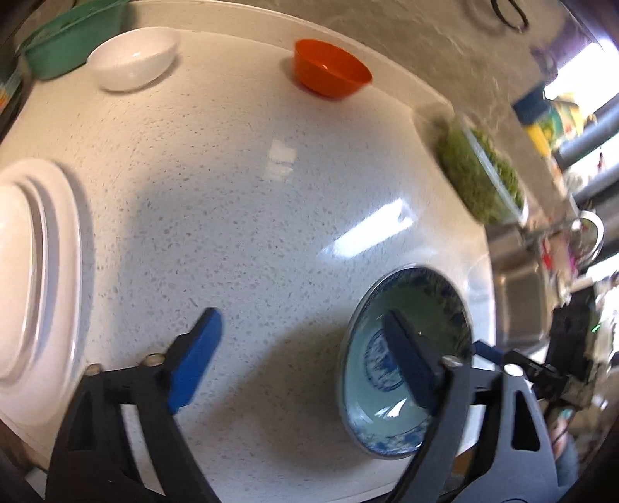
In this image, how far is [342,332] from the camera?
15.9cm

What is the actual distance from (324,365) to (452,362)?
3.82 inches

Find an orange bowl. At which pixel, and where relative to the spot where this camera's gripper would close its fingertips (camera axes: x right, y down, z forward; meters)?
(329, 76), offset (0.027, -0.216, 0.070)

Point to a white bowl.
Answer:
(132, 62)

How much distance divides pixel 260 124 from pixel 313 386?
21.2cm

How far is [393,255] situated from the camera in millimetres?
201

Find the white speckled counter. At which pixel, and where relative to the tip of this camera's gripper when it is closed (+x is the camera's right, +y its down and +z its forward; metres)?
[240,217], offset (-0.042, -0.057, 0.025)

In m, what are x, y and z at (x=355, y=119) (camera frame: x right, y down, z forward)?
(0.062, -0.154, 0.248)

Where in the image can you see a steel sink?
(518, 294)

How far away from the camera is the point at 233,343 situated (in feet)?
0.424

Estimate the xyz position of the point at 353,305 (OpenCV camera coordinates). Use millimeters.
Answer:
(36, 40, 169)

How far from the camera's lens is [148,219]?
12.9cm

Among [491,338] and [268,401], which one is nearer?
[268,401]

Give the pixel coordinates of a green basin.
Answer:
(66, 43)

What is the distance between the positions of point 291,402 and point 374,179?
0.206m

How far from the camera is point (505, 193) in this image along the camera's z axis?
210 millimetres

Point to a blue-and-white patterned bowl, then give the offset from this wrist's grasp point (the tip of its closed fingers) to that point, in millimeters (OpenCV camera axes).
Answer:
[369, 393], offset (46, 64, 9)

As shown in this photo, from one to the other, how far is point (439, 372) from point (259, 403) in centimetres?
10.8

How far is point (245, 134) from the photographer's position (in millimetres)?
178

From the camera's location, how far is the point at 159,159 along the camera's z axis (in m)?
0.142

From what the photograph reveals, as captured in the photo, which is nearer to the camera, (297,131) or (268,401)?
(268,401)

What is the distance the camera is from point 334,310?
16.2cm

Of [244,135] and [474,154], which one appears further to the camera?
[474,154]
